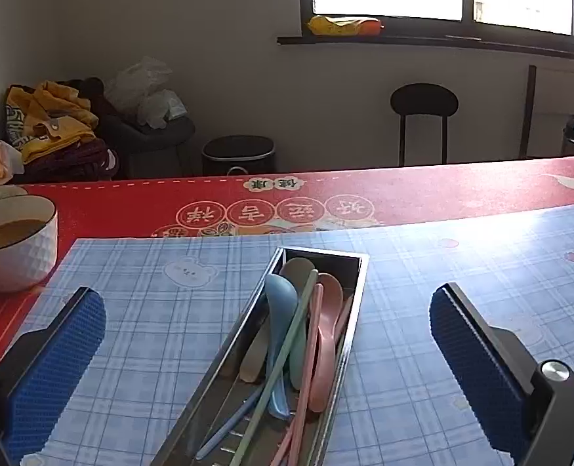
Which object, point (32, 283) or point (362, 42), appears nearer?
point (32, 283)

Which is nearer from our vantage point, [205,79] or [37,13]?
[37,13]

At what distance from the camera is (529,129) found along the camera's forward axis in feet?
4.785

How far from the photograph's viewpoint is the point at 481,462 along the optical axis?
0.236m

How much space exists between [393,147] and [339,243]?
1047 millimetres

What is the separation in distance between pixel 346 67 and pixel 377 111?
196 mm

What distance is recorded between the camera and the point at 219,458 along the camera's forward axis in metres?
0.255

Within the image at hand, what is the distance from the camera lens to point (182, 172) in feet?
4.446

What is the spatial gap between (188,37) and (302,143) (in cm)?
54.2

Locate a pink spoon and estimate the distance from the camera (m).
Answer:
(328, 301), 0.368 m

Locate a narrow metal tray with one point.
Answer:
(311, 444)

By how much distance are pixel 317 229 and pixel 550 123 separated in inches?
59.42

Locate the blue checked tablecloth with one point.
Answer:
(563, 301)

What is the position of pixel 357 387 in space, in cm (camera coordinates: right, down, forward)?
(5.8, 12.8, 31.4)

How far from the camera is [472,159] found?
150.6 centimetres

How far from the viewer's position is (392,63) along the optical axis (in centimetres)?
130.0

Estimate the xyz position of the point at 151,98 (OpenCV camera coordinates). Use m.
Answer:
(-0.393, -0.383, 1.080)

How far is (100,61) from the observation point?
1203 millimetres

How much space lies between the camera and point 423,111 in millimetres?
1300

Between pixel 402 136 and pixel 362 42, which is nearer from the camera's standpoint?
pixel 362 42

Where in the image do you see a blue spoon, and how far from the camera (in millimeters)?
(283, 301), 353 millimeters

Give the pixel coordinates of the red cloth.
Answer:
(399, 189)
